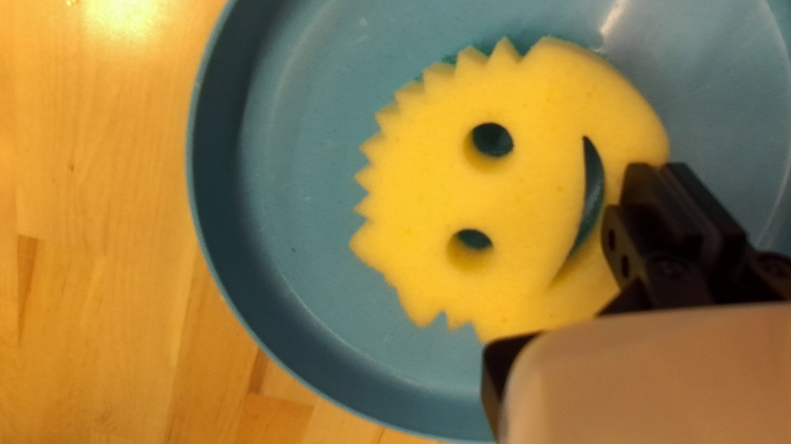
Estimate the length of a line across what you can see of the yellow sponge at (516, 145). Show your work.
Physical span ≈ 9.9 cm
Endpoints: (450, 328), (555, 38)
Span in the image = √((555 − 450)² + (328 − 38)²) = 308 px
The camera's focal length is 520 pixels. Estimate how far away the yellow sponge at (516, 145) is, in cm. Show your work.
Distance from the camera = focal length × physical span / span in the image = 520 × 9.9 / 308 = 16.7 cm
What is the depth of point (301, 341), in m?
0.23
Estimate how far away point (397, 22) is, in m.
0.18
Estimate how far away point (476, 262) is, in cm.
17.7
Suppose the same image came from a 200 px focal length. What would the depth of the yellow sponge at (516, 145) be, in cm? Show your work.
Distance from the camera = focal length × physical span / span in the image = 200 × 9.9 / 308 = 6.4 cm
